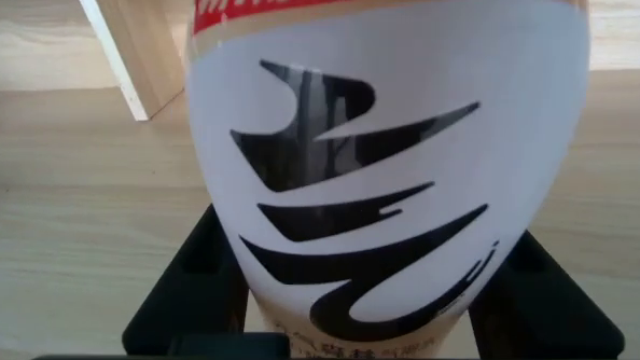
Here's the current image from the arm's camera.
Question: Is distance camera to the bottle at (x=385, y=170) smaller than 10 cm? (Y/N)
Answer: Y.

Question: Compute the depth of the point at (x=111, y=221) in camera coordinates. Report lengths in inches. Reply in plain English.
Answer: In camera coordinates, the point at (x=111, y=221) has a depth of 11.1 in.

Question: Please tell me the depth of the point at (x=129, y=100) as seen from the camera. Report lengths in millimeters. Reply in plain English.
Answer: The distance from the camera to the point at (x=129, y=100) is 409 mm.

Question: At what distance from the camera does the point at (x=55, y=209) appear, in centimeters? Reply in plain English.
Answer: The z-distance from the camera to the point at (x=55, y=209) is 30.3 cm.

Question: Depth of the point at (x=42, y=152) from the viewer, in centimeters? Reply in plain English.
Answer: Seen from the camera, the point at (x=42, y=152) lies at a depth of 38.8 cm.

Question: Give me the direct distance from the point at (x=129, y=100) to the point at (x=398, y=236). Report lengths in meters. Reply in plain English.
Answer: Going straight from the point at (x=129, y=100) to the point at (x=398, y=236) covers 0.430 m.

